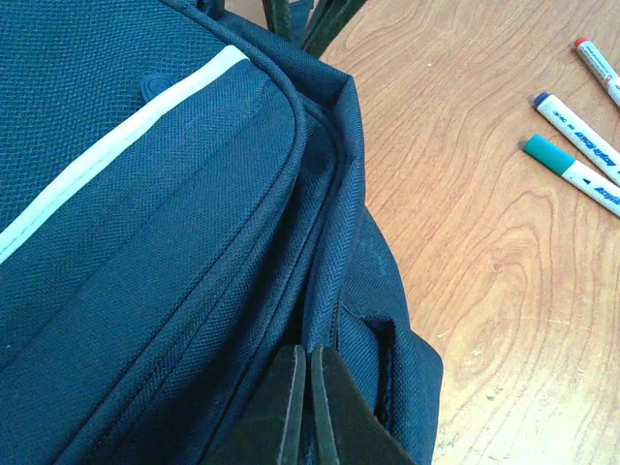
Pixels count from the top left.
Query: How far is the spot at <369, 201> from me, looking through this camera? Measure in inches.
Result: The camera sees the spot at <369, 201> at a depth of 9.1 in.
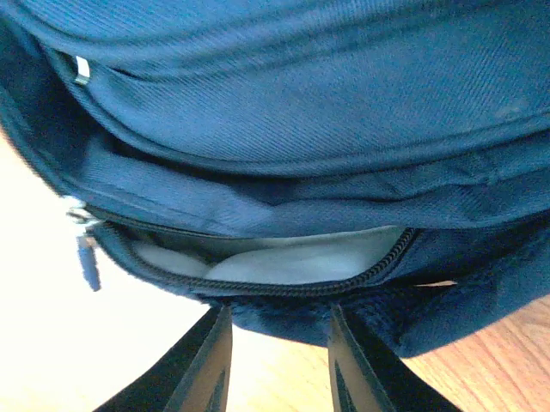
Query: How far is the spot at <369, 221> from me, looking through this camera? Measure in inches.
Result: The camera sees the spot at <369, 221> at a depth of 3.6 in.
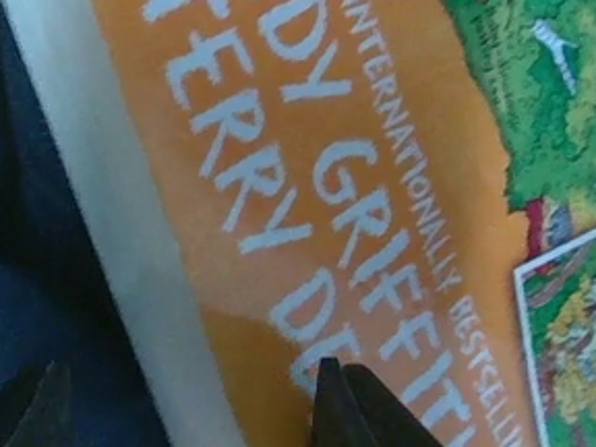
Query: How far is the spot at <129, 232> from me, looking through this camera? Measure in inches.
Result: The camera sees the spot at <129, 232> at a depth of 3.8 in.
